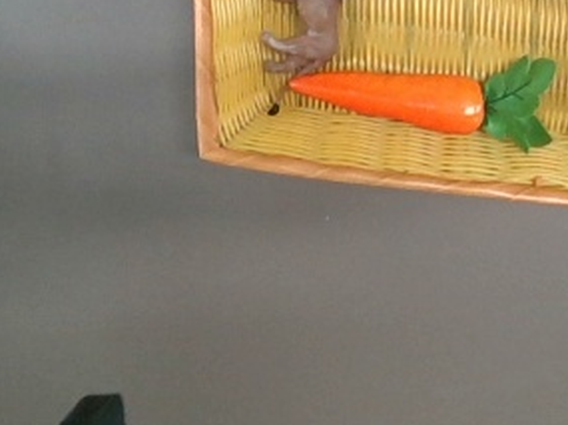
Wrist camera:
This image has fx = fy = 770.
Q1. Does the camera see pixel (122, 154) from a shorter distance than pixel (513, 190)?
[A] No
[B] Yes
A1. A

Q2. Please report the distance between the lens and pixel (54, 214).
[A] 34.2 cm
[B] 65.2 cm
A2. B

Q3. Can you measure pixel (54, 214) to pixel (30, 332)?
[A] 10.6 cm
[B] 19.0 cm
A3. A

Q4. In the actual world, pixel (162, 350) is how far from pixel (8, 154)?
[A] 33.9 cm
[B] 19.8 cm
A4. B

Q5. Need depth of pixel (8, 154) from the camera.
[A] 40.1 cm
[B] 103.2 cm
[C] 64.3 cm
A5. C

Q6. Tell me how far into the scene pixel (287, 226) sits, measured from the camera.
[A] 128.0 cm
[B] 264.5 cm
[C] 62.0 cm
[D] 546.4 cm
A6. C

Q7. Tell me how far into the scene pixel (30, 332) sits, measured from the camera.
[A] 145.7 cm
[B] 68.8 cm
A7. B

